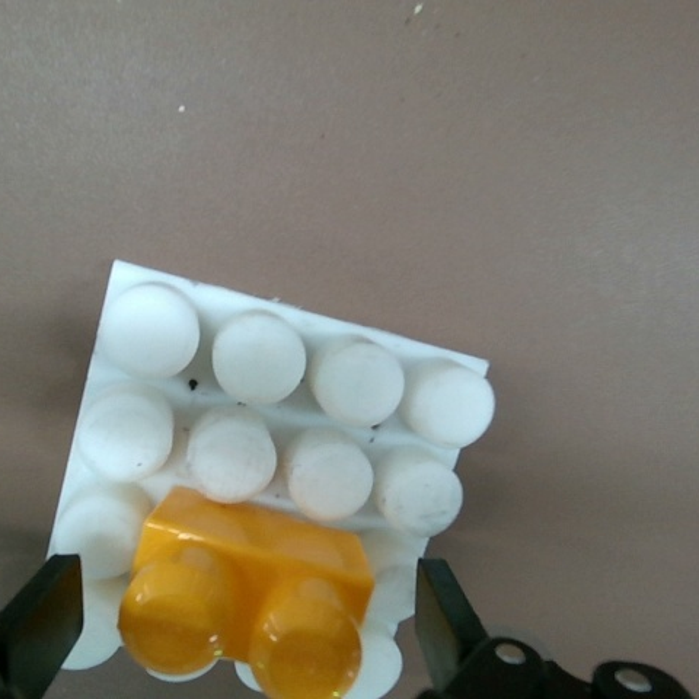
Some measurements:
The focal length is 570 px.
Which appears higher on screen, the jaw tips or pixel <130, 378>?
Pixel <130, 378>
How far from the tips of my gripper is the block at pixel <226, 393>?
Approximately 5.3 cm
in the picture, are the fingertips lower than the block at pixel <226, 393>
Yes
